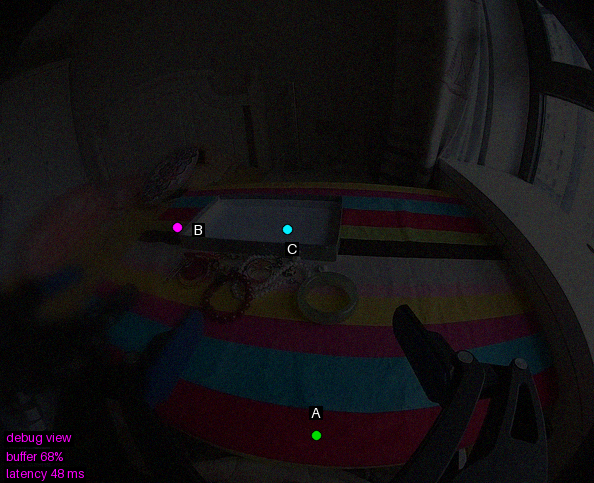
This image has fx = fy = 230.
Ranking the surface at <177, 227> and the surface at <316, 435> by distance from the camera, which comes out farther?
My answer is the surface at <177, 227>.

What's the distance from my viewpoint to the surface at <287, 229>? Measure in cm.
That's 42.6 centimetres.

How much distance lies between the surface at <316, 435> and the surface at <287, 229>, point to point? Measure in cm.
Somewhere around 34.0 centimetres.

